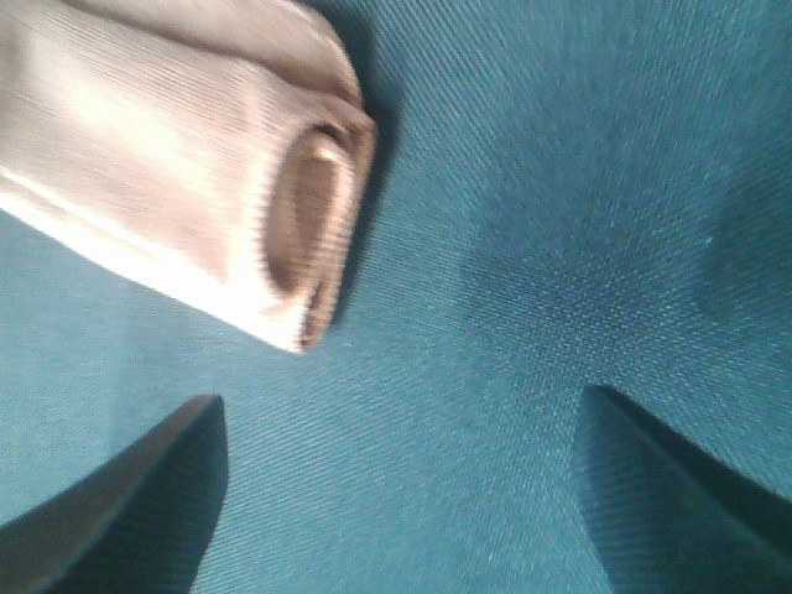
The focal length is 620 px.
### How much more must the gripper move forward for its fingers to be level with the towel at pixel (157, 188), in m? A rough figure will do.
0.10 m

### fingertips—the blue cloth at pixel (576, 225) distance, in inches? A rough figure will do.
4 in

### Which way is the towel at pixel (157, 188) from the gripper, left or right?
left

